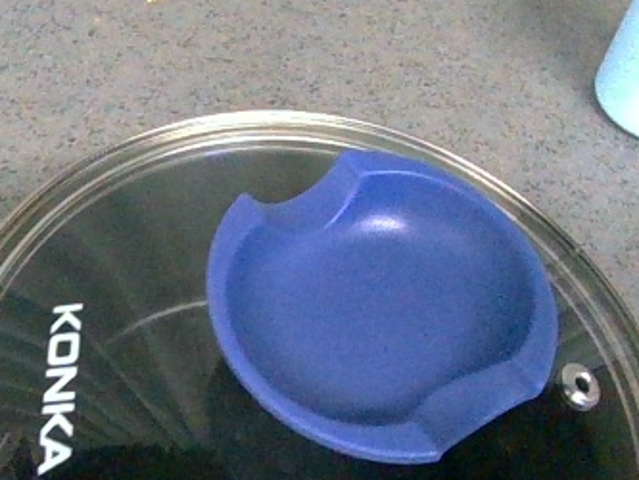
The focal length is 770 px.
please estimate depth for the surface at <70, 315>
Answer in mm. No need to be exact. 171 mm
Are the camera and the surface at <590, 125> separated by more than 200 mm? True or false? True
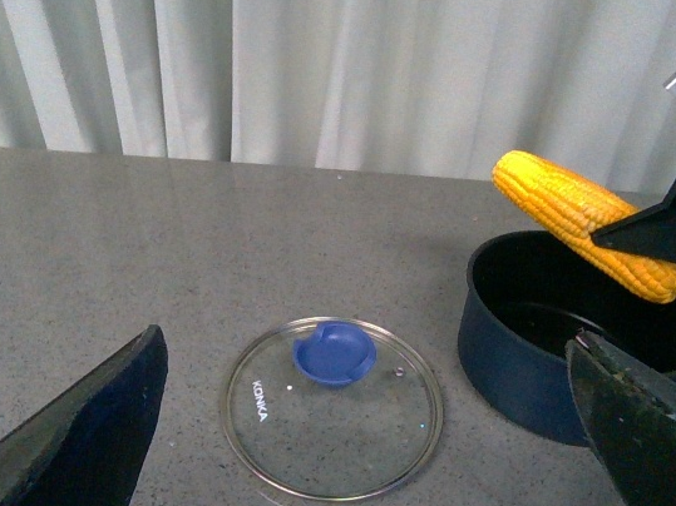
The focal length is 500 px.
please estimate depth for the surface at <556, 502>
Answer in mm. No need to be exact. 331 mm
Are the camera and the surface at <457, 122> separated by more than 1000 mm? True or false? False
